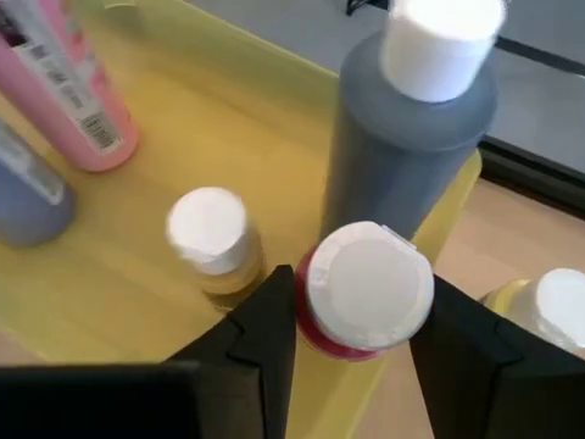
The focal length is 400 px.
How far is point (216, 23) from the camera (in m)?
0.23
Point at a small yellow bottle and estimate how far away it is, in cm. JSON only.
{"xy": [558, 305], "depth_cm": 13.3}
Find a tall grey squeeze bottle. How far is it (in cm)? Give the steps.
Location: (418, 95)
Edges: (338, 109), (488, 128)
Size in pixels = sqrt((488 - 338)^2 + (128 - 109)^2) = 151 px
Actual size: about 4.4 cm
Distance = focal length * actual size / size in pixels = 400 * 4.4 / 151 = 11.7 cm
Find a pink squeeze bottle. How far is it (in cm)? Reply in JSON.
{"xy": [20, 37], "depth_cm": 16.3}
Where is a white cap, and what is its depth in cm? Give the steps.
Location: (369, 290)
Edges: (370, 222), (370, 349)
Size in pixels = 349 - 222 = 127 px
Actual size: about 2.7 cm
Distance = focal length * actual size / size in pixels = 400 * 2.7 / 127 = 8.5 cm
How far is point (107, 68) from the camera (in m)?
0.28
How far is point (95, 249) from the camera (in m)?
0.23
